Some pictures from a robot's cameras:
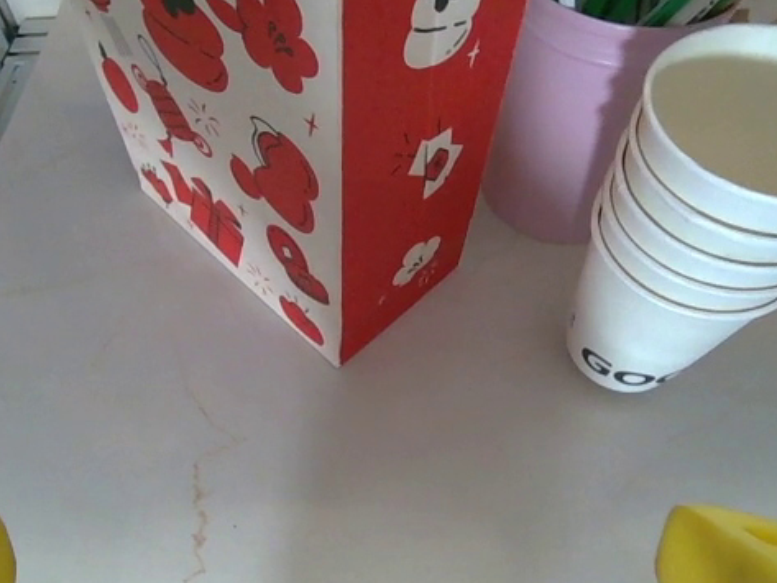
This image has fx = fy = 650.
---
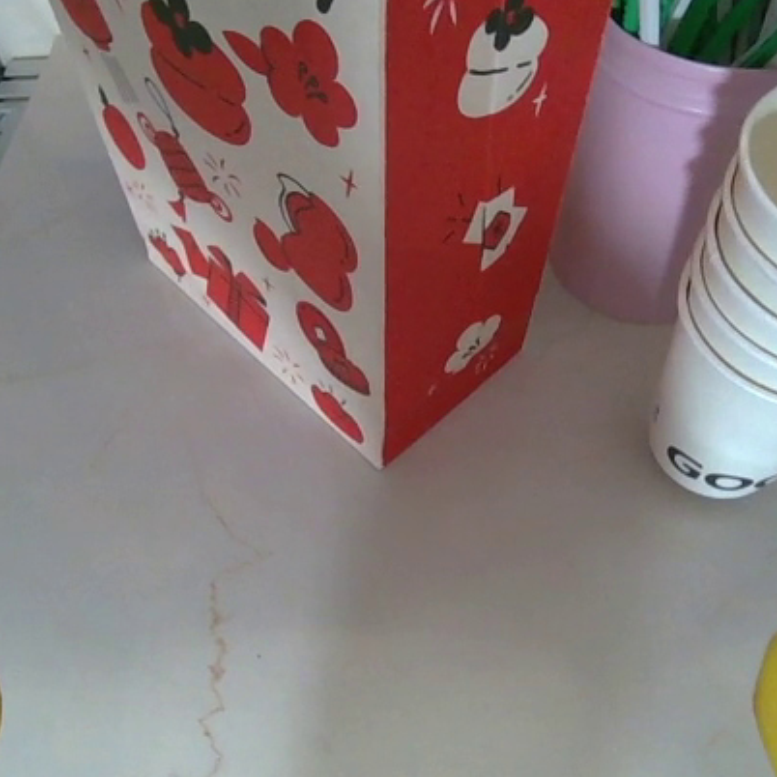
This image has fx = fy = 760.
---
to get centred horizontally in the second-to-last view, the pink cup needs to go left.
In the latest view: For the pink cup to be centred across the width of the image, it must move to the left.
